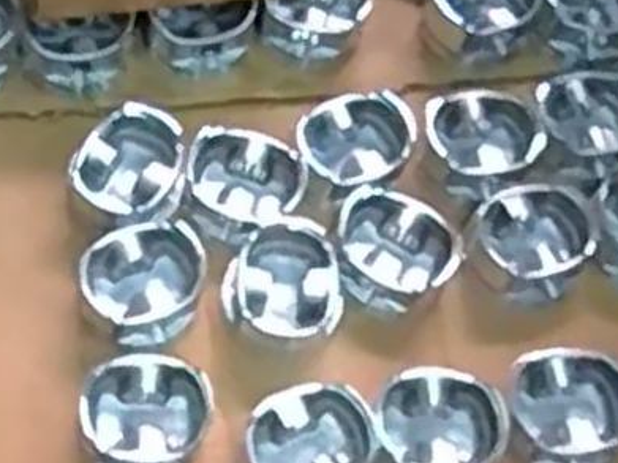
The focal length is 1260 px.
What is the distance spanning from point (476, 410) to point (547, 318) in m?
0.090

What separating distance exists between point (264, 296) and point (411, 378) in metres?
0.101

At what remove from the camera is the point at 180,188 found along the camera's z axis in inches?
31.72

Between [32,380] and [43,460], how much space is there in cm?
5.3

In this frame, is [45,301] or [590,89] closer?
[45,301]

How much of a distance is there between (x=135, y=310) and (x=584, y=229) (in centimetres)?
29.3

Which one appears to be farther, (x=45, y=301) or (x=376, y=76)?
(x=376, y=76)

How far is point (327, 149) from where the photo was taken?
2.786 ft

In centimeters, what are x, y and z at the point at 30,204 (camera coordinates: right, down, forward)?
(-18.4, -1.7, 82.0)

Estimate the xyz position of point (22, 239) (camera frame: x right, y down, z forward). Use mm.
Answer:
(-187, 6, 810)

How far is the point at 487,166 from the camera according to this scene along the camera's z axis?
83.7 centimetres

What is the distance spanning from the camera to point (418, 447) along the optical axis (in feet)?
2.490

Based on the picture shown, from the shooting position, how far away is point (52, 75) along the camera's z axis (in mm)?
831

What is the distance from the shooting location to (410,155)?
0.841 metres

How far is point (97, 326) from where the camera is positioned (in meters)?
0.778

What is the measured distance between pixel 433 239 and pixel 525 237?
61mm

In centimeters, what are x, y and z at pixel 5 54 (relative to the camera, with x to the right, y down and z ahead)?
(-20.4, -11.9, 82.7)

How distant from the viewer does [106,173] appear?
0.802 m

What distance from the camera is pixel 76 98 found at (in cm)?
85.3

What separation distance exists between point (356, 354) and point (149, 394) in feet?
0.465
